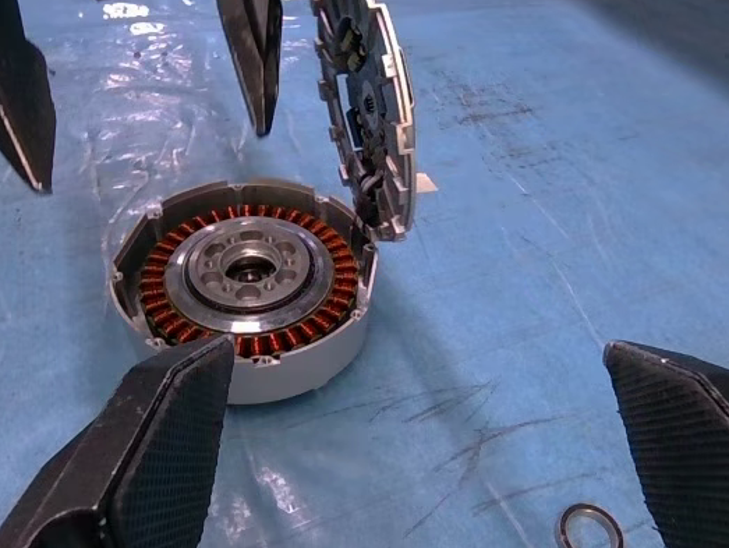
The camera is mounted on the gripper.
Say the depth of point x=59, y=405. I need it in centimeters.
~19.4 cm

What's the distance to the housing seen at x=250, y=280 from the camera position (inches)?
~7.9 in

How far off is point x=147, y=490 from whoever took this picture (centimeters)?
~6.3 cm

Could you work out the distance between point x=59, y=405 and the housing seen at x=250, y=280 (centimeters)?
~8.1 cm

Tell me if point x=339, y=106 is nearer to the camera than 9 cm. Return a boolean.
false

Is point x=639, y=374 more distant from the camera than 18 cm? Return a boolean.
false

